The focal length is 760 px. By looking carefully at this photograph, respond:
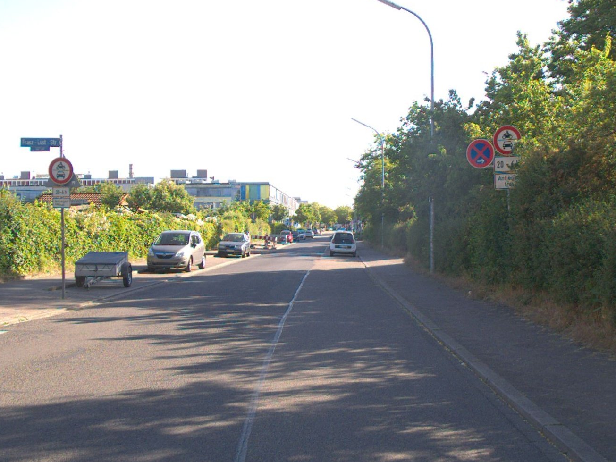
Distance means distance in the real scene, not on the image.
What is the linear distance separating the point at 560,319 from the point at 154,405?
7045 millimetres

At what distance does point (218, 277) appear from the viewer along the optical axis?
24.2 metres

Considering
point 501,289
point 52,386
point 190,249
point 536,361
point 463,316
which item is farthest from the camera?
point 190,249

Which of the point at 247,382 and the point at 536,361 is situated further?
the point at 536,361

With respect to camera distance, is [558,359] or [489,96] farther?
[489,96]

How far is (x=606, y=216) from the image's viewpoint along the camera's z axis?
1055 cm

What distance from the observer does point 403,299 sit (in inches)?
650

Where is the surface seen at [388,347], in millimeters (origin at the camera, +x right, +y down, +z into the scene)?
(1048, 1439, 9849)

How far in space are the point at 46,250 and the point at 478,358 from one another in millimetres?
20039

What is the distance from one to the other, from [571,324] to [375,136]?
177ft

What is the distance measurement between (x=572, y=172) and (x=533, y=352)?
548 cm

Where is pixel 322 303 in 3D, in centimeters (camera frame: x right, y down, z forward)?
(29, 142, 1571)

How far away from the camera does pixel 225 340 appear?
34.5 feet

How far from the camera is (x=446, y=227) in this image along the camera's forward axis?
22.2 m

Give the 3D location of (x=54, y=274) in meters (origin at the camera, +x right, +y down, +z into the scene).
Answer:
(-7.79, 1.29, 23.55)

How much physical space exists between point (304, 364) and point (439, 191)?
18.7m

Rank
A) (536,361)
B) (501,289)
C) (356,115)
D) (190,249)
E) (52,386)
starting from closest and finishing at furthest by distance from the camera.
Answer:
(52,386) → (536,361) → (501,289) → (190,249) → (356,115)

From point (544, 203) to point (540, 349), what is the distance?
4.95m

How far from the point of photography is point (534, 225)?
1332 cm

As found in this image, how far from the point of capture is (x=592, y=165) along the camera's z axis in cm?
1293

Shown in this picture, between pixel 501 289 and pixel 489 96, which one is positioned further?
pixel 489 96

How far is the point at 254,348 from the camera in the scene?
9779 millimetres

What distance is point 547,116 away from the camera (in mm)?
17893
